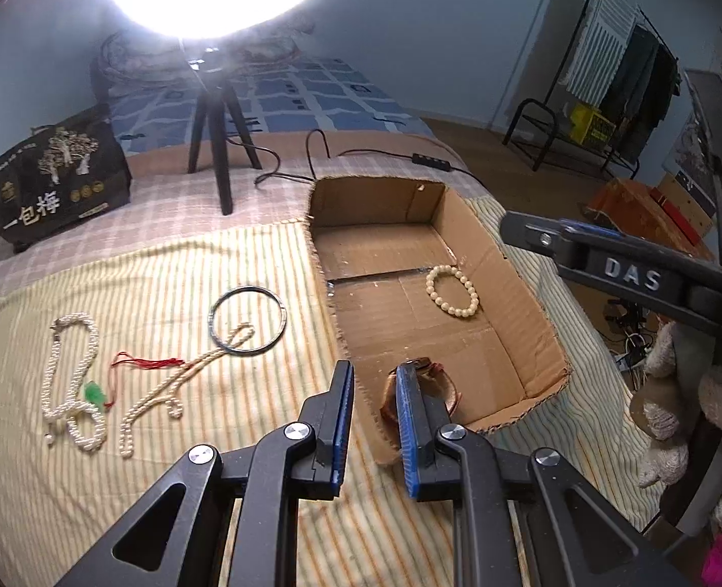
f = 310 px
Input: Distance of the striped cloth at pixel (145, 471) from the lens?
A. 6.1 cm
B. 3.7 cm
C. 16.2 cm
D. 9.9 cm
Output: C
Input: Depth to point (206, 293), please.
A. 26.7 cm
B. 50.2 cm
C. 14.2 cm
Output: A
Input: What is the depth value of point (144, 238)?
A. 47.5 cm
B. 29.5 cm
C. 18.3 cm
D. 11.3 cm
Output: B
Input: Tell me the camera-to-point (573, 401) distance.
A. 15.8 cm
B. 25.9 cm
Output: B
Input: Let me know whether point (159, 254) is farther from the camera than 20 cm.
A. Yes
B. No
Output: A
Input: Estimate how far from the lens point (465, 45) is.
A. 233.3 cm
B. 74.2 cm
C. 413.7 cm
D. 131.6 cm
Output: D
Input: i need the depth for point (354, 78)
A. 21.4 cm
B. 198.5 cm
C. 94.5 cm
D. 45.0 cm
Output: C
